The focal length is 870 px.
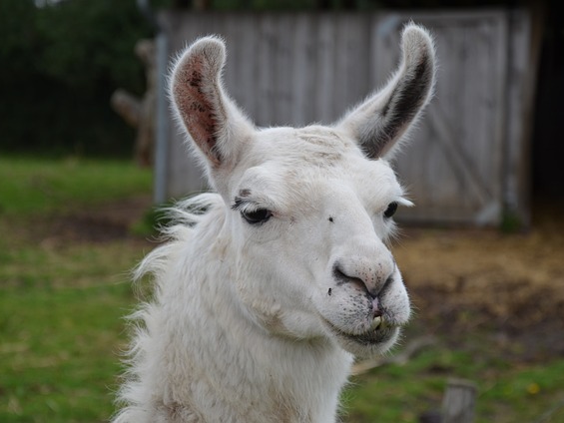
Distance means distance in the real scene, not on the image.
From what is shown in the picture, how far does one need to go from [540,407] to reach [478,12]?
6.88 meters

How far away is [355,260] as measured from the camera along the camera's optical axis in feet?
8.53

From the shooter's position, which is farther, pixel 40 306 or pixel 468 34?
pixel 468 34

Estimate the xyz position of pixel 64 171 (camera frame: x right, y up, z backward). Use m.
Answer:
(-5.23, 0.97, -20.99)

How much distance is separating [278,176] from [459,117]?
945 centimetres

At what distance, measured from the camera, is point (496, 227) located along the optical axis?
1185 cm

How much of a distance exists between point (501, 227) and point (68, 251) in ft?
18.9

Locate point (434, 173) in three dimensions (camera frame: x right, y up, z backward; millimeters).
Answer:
(2129, 536, -12086)

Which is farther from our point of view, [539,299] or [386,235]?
[539,299]

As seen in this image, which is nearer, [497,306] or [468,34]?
[497,306]

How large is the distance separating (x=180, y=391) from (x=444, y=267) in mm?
7032

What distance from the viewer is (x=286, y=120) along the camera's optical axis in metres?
12.3

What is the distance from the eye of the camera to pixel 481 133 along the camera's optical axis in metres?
11.8

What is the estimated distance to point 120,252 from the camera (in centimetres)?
1102

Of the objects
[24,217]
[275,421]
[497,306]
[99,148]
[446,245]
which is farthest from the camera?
[99,148]

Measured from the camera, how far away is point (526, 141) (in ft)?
39.9

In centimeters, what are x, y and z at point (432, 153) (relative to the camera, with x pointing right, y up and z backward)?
(210, 81, -1205)

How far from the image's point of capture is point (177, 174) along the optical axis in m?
12.5

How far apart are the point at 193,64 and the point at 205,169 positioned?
430 millimetres

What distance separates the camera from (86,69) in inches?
1216

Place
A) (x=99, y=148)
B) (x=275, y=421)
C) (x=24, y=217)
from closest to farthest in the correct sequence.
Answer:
1. (x=275, y=421)
2. (x=24, y=217)
3. (x=99, y=148)

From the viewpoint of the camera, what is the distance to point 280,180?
288 centimetres

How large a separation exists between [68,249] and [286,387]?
8813 millimetres
